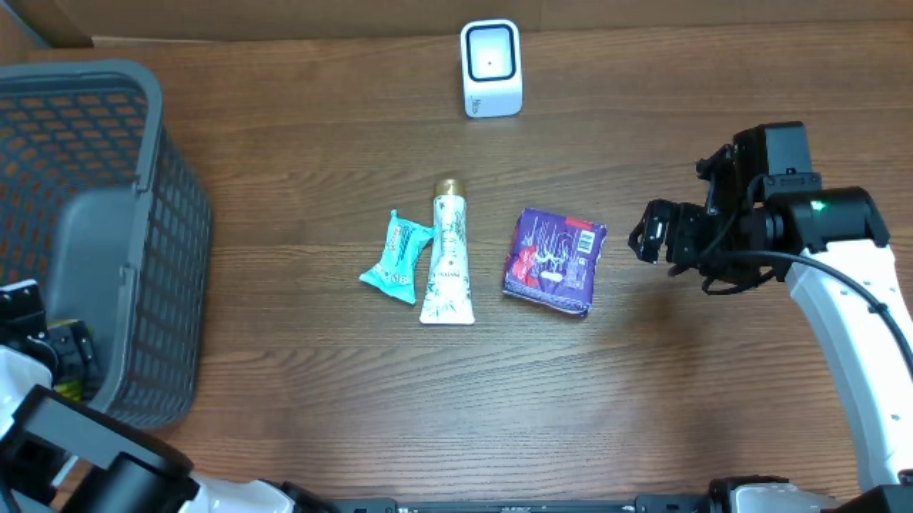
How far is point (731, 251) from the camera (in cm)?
62.5
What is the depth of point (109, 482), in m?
0.45
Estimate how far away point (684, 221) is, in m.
0.68
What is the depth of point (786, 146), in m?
0.57
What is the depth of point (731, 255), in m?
0.63
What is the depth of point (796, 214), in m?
0.50
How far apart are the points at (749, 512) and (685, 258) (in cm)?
25.6
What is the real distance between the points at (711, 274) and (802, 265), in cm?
19.4
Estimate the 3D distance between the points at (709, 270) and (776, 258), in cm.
14.8
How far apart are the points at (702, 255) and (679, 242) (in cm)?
2.6
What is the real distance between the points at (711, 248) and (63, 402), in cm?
57.3
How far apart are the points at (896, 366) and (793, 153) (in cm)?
21.2
